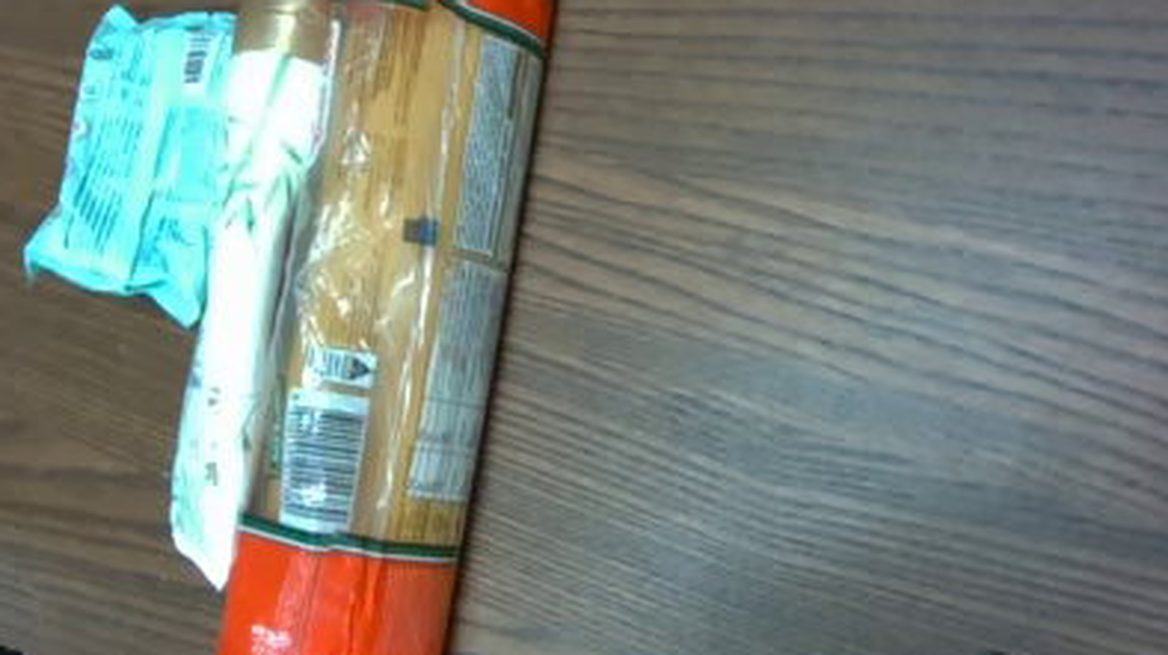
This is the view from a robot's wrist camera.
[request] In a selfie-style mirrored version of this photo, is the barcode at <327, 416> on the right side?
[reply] yes
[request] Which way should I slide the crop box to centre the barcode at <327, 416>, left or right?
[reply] left
